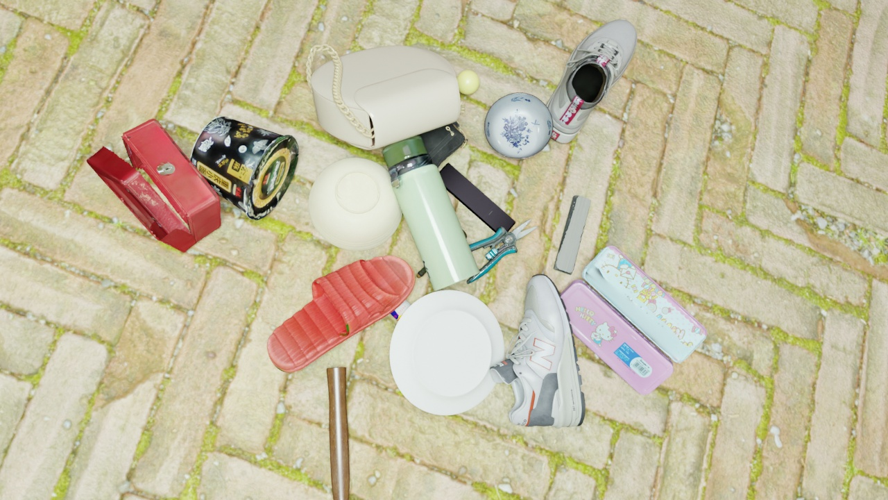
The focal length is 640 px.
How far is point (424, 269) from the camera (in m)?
1.000
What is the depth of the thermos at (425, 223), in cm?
96.0
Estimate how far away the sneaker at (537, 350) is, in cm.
97.0
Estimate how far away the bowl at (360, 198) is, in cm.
98.4
